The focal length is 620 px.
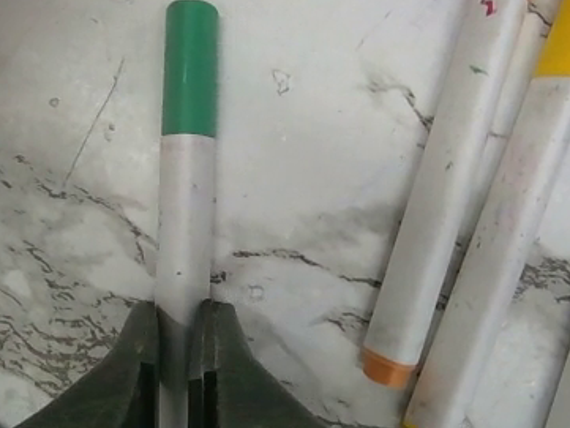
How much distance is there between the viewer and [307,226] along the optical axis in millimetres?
152

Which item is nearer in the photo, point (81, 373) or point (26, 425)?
point (26, 425)

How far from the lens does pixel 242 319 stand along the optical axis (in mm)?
152

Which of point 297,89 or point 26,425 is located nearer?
point 26,425

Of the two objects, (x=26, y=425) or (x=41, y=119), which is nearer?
(x=26, y=425)

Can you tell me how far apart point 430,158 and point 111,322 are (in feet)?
0.28

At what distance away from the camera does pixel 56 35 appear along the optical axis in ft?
0.48

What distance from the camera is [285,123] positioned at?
15.1 centimetres

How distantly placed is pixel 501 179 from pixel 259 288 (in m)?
0.06

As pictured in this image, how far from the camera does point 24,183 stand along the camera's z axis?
0.484ft

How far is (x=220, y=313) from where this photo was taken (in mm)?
130

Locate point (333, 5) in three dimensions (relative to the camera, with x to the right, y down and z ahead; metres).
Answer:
(0.011, -0.049, 0.152)

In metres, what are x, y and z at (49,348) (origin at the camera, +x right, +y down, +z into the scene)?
(-0.059, 0.034, 0.149)

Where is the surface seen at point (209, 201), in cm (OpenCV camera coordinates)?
(-1.8, -0.3, 14.4)

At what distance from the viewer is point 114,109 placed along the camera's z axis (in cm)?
14.9

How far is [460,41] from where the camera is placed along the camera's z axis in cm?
15.0

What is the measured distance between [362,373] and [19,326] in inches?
3.39

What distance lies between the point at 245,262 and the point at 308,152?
0.101ft

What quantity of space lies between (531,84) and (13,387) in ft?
0.47

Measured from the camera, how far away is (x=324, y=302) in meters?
0.15
